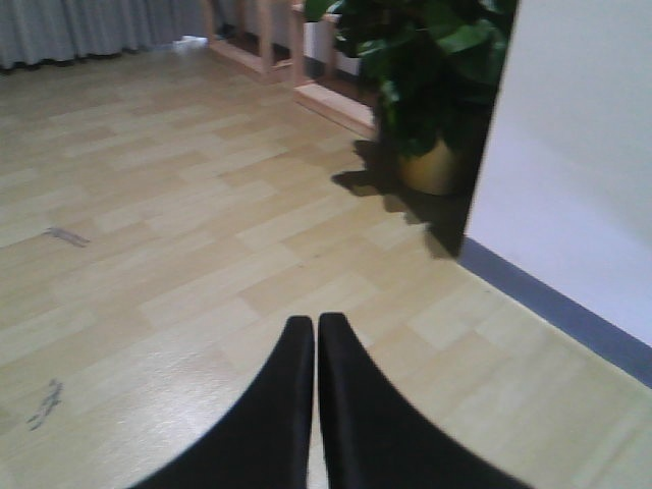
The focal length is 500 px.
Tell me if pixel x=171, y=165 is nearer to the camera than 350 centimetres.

yes

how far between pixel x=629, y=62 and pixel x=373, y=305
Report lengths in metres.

0.831

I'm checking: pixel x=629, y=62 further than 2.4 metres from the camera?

no

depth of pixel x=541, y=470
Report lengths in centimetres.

103.9

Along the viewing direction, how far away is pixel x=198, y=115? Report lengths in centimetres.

246.4

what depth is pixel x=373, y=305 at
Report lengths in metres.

1.429

